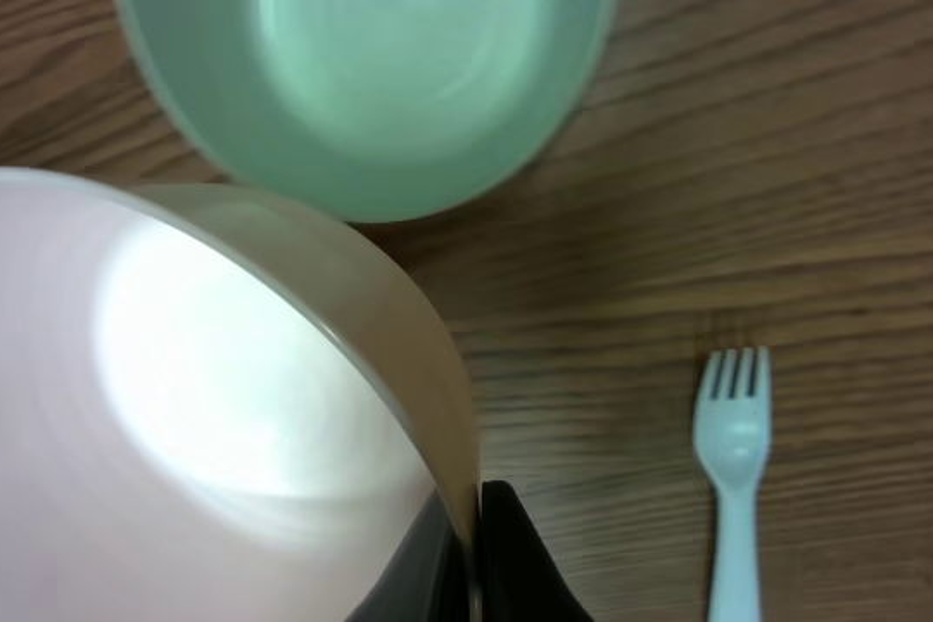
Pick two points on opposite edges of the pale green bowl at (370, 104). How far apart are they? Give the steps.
Physical span ≈ 10.8 cm
Edges: (168, 111), (567, 111)
Span in pixels = 567 - 168 = 399 px
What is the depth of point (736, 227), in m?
0.180
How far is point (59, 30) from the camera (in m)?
0.186
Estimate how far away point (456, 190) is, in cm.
15.6
